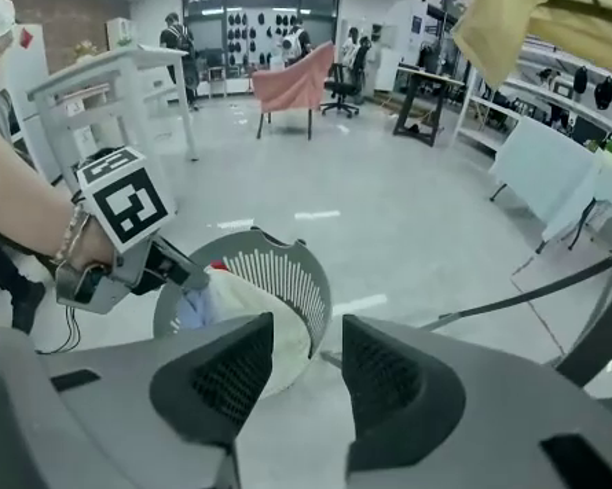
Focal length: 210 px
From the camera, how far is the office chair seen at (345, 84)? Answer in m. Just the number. 2.35
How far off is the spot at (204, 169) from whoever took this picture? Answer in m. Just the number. 1.34
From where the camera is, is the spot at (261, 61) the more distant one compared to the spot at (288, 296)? yep
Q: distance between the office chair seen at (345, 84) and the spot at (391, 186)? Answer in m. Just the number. 2.12
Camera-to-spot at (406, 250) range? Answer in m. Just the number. 0.89
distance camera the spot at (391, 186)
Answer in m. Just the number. 1.28
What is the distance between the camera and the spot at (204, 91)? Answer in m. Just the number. 3.70
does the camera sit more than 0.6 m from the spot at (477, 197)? yep
